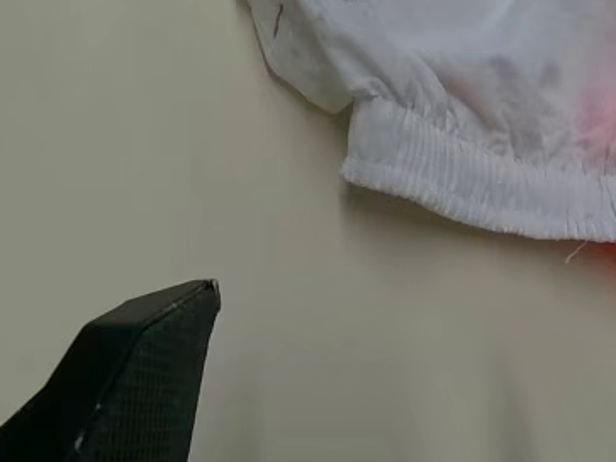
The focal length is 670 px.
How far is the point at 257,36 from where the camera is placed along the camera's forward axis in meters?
0.20

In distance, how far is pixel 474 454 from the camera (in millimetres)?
169

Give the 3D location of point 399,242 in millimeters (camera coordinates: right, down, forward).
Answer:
(26, 3, 184)

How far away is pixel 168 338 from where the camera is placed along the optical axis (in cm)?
8.2

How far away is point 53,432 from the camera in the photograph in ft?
0.21

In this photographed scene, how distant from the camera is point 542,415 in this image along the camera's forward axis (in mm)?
175

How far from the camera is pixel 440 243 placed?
0.614ft

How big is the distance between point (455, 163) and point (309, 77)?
0.05 m

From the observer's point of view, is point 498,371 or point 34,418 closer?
point 34,418

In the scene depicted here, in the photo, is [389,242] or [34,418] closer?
[34,418]

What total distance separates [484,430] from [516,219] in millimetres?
57

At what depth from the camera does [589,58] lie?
0.662ft

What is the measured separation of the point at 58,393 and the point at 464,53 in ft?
0.51

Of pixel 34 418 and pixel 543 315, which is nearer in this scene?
pixel 34 418

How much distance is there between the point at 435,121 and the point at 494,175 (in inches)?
0.88

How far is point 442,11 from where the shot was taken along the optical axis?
0.20 metres

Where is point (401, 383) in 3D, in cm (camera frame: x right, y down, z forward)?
(2.4, 3.9, 17.1)

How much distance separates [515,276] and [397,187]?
0.05 meters

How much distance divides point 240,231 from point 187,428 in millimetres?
93

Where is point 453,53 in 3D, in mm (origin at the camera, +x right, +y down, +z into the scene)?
(42, -51, 190)

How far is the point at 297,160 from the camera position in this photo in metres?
0.19
